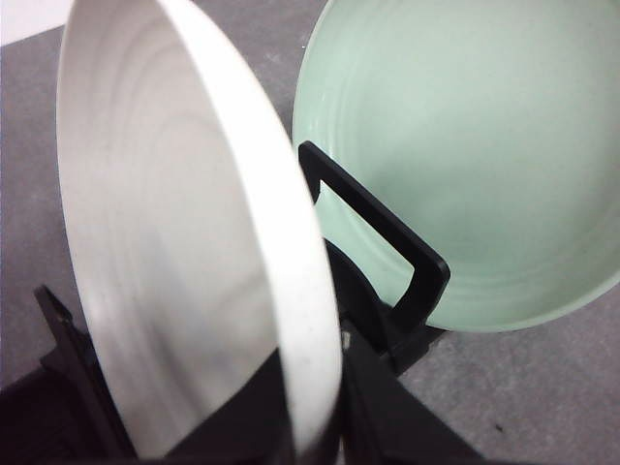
**Work out how far the spot at (126, 319) is from the camera's viewpoint.
[A] 49.8 cm [B] 73.2 cm [C] 23.1 cm [D] 34.0 cm**
[C] 23.1 cm

**Is the camera more than 51 cm away from the green plate at pixel (484, 155)?
[A] No [B] Yes**
[A] No

**Is the camera closer to the spot at (383, 299) than to the spot at (8, 179)?
[A] Yes [B] No**
[A] Yes

**Compute the depth of the spot at (135, 420) in camera coordinates.
[A] 21.1 cm [B] 41.1 cm**
[A] 21.1 cm

**How far off is the spot at (345, 338) from whoever took this picture?
[A] 11.6 cm [B] 18.1 cm**
[A] 11.6 cm

**How far does the spot at (484, 379) sit from the green plate at pixel (484, 155)?
[A] 73.0 cm [B] 12.2 cm [C] 40.2 cm [D] 22.2 cm**
[B] 12.2 cm

**What's the distance from my viewpoint to the spot at (396, 367)?
[A] 49.7 cm [B] 105.6 cm [C] 23.4 cm**
[C] 23.4 cm

**If you stretched a string from the spot at (345, 338) straight to the spot at (126, 319), how long would it be?
[A] 23.4 cm [B] 15.9 cm**
[B] 15.9 cm

